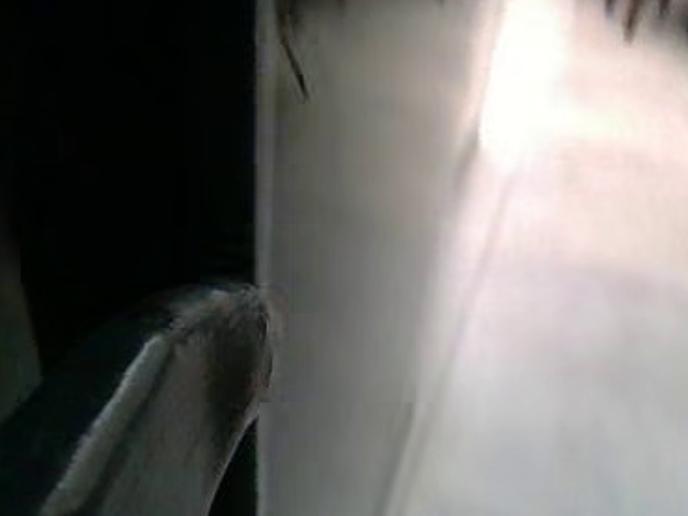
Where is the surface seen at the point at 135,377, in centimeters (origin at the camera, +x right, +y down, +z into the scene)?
(-1.9, 1.1, 7.3)

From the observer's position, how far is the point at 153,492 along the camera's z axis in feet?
0.239

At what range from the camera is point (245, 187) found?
13.0 centimetres

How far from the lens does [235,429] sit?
100 mm

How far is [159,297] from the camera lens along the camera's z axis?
0.291 ft

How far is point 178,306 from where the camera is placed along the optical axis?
0.283ft

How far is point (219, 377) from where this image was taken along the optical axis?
90mm

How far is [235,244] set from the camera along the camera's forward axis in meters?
0.134

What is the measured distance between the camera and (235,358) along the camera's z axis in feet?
0.315

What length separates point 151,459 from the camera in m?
0.072
